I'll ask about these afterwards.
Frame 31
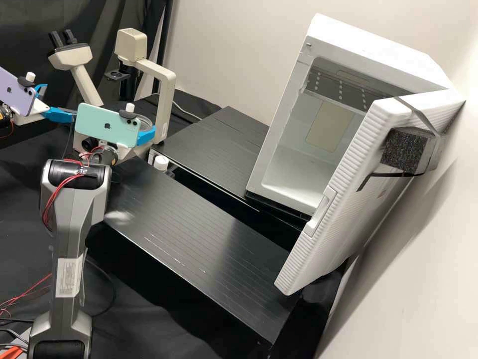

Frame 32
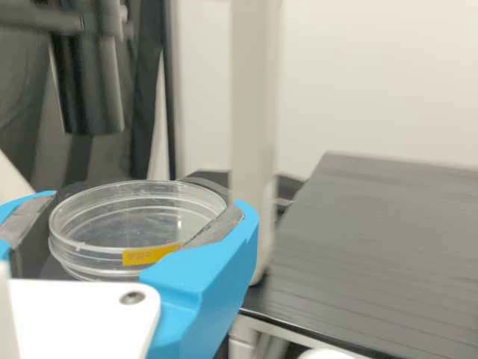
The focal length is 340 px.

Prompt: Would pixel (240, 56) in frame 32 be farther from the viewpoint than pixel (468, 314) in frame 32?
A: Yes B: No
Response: B

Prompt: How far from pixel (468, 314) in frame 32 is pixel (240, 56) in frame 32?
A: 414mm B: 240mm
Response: B

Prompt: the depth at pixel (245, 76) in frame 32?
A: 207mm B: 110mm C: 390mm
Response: A

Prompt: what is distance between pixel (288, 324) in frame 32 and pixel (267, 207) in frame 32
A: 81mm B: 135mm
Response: A

